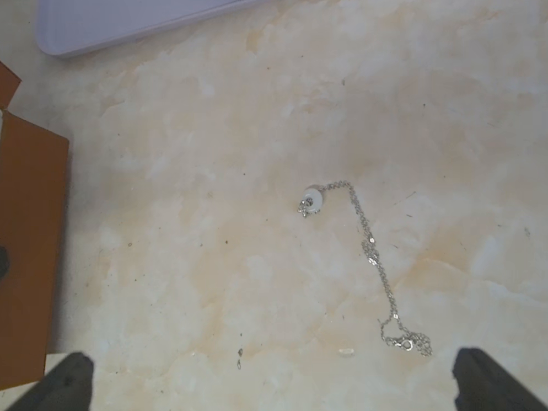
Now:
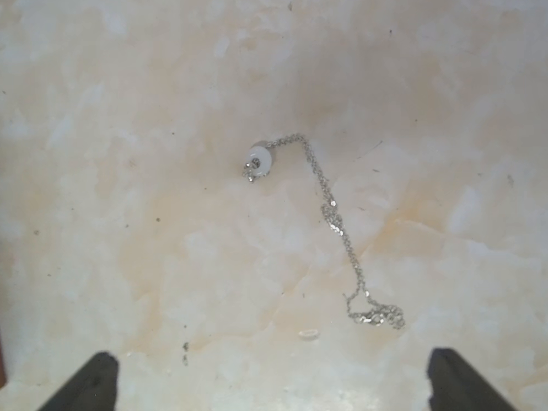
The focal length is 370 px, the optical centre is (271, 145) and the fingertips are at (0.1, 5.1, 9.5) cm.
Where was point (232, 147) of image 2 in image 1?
[290, 187]
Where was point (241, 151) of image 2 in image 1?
[298, 191]
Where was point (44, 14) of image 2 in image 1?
[155, 79]
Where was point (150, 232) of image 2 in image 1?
[219, 252]
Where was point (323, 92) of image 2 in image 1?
[367, 149]
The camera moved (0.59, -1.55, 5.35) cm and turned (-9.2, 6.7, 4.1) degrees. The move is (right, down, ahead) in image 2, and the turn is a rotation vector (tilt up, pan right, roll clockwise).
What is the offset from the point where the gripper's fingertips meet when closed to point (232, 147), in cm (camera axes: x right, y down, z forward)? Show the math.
In image 1: (290, 187)
Lens distortion: small, but non-square pixels can throw off triangulation
Depth by eye ≈ 21.3 cm
Right of the camera = (x - centre x) * depth / focal length = (232 - 271) * 21.3 / 370 = -2.2 cm
Down from the camera = (y - centre y) * depth / focal length = (147 - 145) * 21.3 / 370 = 0.1 cm
Offset = (right, down, depth) - fingertips = (-2.2, 0.1, 21.3) - (0.1, 5.1, 9.5) = (-2.3, -5.0, 11.8) cm
Is that point where the fingertips would close? no
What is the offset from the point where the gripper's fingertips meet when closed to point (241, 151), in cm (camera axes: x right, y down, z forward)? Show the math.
In image 1: (298, 191)
Lens distortion: small, but non-square pixels can throw off triangulation
Depth by eye ≈ 21.2 cm
Right of the camera = (x - centre x) * depth / focal length = (241 - 271) * 21.2 / 370 = -1.7 cm
Down from the camera = (y - centre y) * depth / focal length = (151 - 145) * 21.2 / 370 = 0.3 cm
Offset = (right, down, depth) - fingertips = (-1.7, 0.3, 21.2) - (0.1, 5.1, 9.5) = (-1.8, -4.8, 11.7) cm
Is that point where the fingertips would close? no
